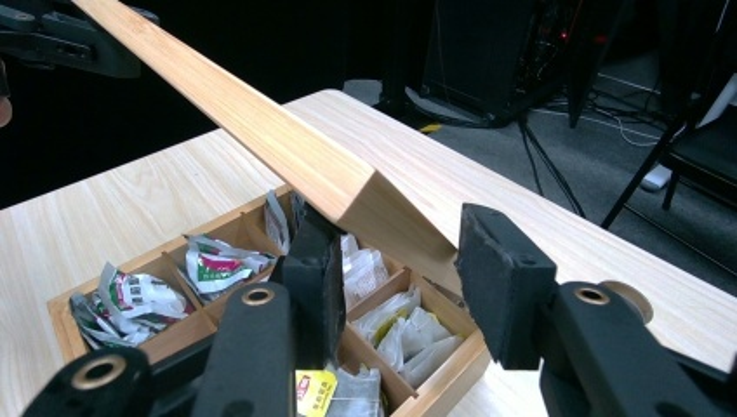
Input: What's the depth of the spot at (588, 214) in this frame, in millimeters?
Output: 1354 mm from the camera.
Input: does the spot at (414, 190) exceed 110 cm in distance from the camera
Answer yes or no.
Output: no
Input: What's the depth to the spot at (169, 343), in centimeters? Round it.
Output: Around 26 cm.
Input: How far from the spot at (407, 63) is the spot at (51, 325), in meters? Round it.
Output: Close to 1.57 m.
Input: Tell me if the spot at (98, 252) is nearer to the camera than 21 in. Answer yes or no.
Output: yes
